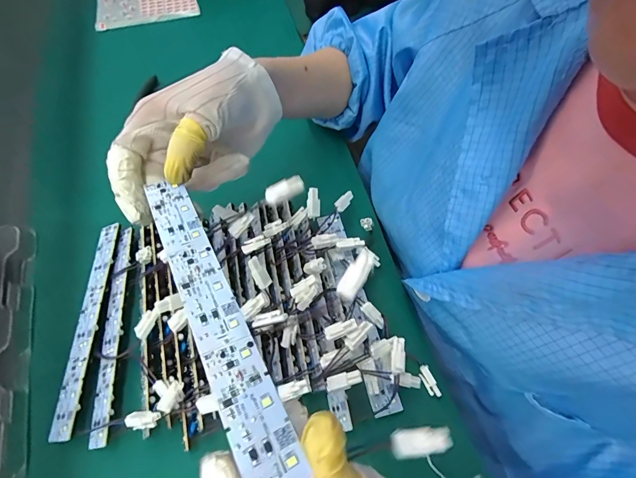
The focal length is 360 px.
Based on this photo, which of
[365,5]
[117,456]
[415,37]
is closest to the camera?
[117,456]

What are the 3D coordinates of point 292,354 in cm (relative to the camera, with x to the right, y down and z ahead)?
(-2.2, 10.0, 30.7)

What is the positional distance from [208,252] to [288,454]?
0.111 metres

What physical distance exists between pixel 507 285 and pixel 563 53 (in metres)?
0.125

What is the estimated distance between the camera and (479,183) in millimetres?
222

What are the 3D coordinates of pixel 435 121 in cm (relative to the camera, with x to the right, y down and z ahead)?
(9.6, -9.6, 29.0)

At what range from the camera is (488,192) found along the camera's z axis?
0.714 ft

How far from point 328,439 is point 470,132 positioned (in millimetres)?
196

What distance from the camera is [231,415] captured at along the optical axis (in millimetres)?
142

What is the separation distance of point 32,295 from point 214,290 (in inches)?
10.61

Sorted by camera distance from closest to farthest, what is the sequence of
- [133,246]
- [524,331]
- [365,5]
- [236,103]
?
[524,331] → [236,103] → [133,246] → [365,5]

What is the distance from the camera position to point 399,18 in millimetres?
343

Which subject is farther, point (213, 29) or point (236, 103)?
point (213, 29)

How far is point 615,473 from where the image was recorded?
0.218 meters

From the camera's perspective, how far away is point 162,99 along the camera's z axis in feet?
0.775

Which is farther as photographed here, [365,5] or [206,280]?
[365,5]

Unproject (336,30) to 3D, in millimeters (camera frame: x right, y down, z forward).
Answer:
(20, -225, 383)

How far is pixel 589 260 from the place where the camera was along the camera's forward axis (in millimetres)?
170

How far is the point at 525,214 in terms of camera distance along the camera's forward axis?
0.220 m

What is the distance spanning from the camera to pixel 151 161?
0.812ft

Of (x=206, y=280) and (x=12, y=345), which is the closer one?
(x=206, y=280)

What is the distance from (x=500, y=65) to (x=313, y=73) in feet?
0.581

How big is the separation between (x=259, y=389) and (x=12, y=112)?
24.84 inches
